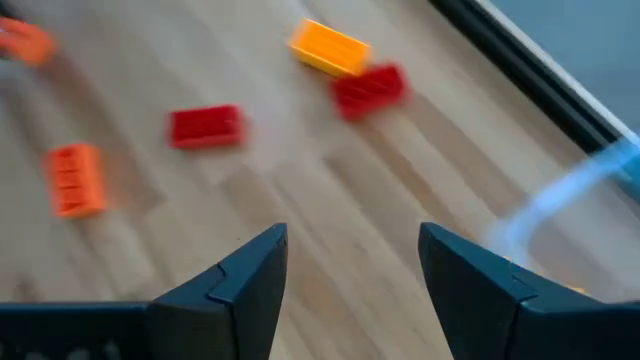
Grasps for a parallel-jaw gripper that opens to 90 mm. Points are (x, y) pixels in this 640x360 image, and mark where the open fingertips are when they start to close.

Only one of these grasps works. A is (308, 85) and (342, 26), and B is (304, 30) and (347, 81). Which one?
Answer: A

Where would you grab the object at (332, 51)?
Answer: [[316, 91], [377, 52]]

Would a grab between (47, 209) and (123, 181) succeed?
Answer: Yes

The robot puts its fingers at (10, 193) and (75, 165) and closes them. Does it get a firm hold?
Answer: No

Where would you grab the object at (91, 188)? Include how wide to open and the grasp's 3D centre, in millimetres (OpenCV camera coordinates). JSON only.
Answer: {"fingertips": [[47, 202], [118, 163]], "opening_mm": 77, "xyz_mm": [-233, 1, 309]}

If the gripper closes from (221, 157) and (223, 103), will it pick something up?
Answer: Yes

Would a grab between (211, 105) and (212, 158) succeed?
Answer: Yes

